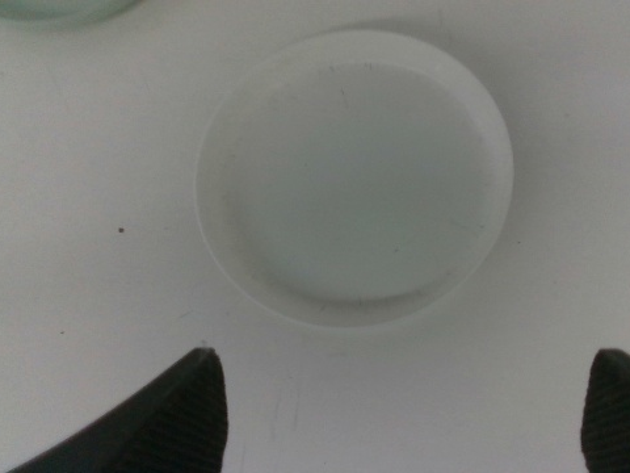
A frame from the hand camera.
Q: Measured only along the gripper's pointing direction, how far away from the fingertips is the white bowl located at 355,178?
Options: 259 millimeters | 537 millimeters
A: 259 millimeters
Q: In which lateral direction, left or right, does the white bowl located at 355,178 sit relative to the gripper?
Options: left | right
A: left
